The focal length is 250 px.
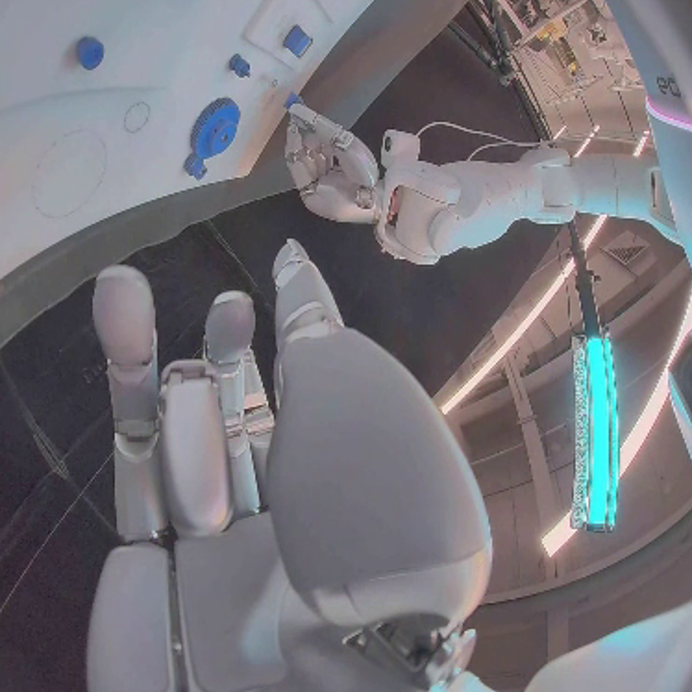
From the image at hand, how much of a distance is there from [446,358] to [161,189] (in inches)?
54.89

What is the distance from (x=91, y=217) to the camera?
13.6cm

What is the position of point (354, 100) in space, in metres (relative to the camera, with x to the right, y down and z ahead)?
(0.038, -0.465, 0.494)

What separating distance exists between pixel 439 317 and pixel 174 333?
1192mm

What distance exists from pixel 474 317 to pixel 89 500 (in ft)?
5.618

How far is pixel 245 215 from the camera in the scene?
32.92 inches

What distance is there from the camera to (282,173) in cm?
51.8

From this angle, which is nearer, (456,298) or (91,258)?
(91,258)

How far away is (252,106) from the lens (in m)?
0.241

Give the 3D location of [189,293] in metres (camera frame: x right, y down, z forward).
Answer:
(-0.484, -0.139, 0.675)

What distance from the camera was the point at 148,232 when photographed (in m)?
0.246

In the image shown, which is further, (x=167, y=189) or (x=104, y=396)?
(x=104, y=396)

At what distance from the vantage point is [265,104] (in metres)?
0.261

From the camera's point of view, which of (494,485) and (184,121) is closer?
(184,121)

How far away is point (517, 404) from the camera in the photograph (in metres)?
2.397

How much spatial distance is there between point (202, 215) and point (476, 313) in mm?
1352

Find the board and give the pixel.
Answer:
(36,123)

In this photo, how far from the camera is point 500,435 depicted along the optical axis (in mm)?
2583
